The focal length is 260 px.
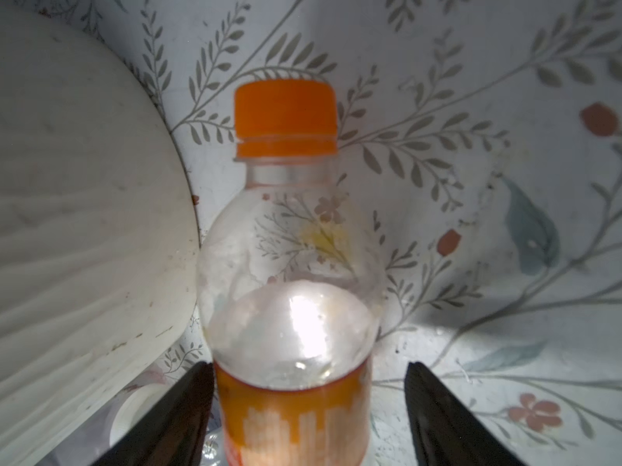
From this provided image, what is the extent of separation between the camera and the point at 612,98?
0.230 ft

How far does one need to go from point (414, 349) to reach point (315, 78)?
0.371ft

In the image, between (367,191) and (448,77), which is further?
(367,191)

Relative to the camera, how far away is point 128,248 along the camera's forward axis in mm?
112

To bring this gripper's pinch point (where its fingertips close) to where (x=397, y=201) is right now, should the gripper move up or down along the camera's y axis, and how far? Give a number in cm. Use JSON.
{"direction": "up", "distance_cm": 6.0}

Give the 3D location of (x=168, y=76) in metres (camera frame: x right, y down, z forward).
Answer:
(-0.073, -0.075, 0.131)

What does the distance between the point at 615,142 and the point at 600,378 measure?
0.233 ft

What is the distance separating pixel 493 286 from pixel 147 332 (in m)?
0.16

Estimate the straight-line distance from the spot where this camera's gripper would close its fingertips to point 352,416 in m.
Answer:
0.02

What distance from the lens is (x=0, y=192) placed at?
7.8 centimetres

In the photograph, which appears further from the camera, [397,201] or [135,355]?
[135,355]

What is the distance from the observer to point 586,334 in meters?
0.09

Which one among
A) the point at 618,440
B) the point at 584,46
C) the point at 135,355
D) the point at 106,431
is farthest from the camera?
the point at 106,431

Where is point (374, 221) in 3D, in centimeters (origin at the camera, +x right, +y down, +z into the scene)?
(2.6, -0.5, 10.6)

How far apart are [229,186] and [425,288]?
102 millimetres

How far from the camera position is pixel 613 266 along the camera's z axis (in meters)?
0.08

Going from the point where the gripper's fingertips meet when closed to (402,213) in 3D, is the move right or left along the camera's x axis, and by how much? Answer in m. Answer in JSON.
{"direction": "right", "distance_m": 0.037}

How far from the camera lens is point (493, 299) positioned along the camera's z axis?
0.314 feet

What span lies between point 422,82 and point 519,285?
7.3 cm

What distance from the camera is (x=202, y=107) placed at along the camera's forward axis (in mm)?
127

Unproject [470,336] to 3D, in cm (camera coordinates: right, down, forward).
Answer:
(6.2, 3.8, 10.2)

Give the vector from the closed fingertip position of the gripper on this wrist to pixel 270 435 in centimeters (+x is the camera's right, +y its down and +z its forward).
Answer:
(-1.1, 0.9, -1.5)

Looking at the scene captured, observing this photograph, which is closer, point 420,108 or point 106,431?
point 420,108

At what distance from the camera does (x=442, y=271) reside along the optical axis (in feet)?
0.33

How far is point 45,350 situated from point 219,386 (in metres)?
0.06

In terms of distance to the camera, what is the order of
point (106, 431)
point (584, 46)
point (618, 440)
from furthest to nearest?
point (106, 431) → point (618, 440) → point (584, 46)

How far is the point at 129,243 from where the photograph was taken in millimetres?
113
